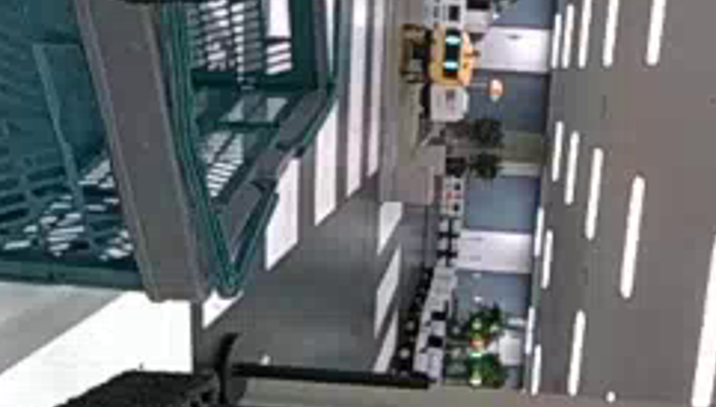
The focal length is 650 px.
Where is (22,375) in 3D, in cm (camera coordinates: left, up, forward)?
(21.9, -11.4, 46.8)

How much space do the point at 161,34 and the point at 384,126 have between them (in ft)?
20.793

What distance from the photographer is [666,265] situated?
5097 mm

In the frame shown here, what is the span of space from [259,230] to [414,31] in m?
6.822

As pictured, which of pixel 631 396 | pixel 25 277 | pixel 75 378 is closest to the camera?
pixel 25 277

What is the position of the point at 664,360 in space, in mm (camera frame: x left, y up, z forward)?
(-2489, -1291, 4956)

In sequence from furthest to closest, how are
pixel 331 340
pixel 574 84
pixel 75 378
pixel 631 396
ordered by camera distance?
pixel 574 84 → pixel 631 396 → pixel 331 340 → pixel 75 378

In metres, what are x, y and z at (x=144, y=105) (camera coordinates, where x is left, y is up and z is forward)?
(0.094, 0.045, 0.307)

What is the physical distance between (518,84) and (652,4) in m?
4.400

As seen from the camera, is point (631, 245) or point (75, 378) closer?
point (75, 378)

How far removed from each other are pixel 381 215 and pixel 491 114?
451.4 cm

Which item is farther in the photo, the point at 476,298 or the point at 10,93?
the point at 476,298

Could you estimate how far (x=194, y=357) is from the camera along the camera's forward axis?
2615 mm

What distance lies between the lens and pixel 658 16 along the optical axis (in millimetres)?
5795

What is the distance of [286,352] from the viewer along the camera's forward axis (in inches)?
152.35

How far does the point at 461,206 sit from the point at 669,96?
5.526 meters

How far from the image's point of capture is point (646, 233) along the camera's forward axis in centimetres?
580.1

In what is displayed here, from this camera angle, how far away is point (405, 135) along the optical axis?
7.556 metres

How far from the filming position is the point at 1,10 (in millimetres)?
307

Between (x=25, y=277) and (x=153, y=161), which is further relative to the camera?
(x=25, y=277)

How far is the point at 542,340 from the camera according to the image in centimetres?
966.2

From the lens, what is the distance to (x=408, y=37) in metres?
6.924

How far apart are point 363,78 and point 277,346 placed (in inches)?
99.78
